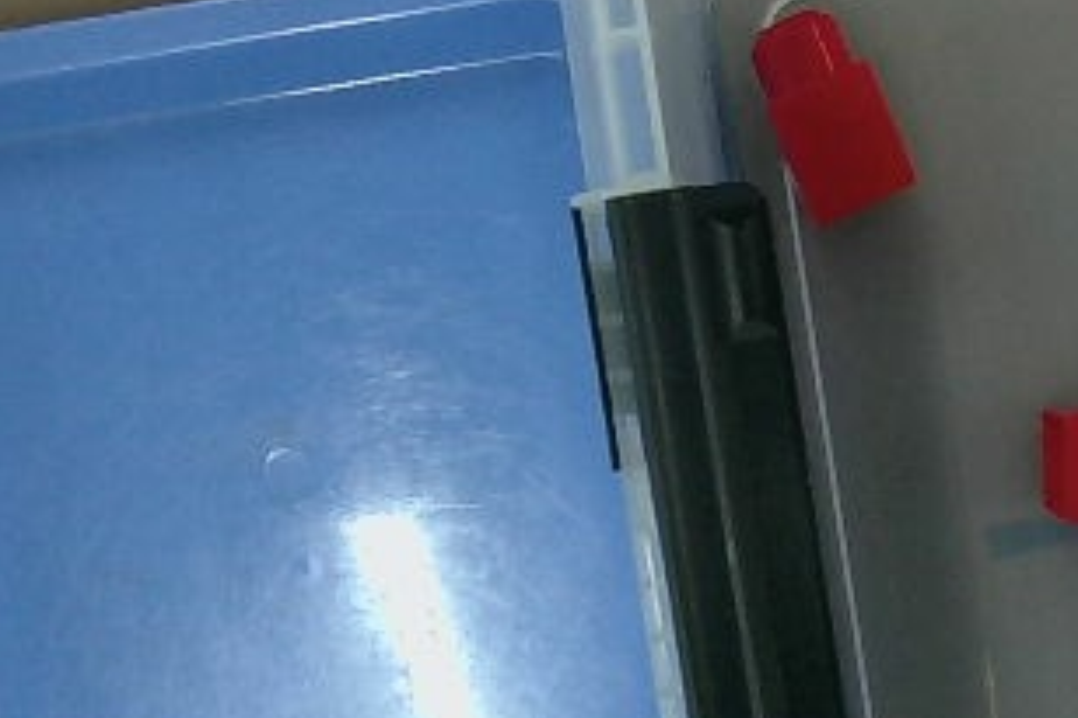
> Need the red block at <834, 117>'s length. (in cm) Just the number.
6
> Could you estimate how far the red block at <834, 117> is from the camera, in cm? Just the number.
45
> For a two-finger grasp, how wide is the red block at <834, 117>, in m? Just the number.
0.03
